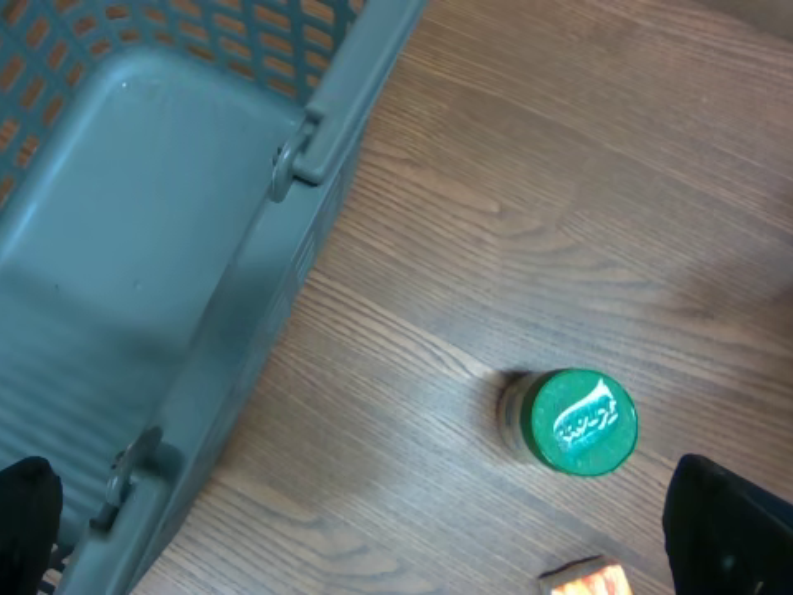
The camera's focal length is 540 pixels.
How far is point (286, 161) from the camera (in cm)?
15.6
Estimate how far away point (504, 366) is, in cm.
41.6
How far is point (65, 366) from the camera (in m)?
0.412
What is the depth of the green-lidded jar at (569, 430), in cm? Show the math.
Real span ≈ 6.2 cm
Edges: (569, 369), (569, 473)
Apparent span = 473 − 369 = 104 px
Distance = focal length × real span / apparent span = 540 × 6.2 / 104 = 32.2 cm
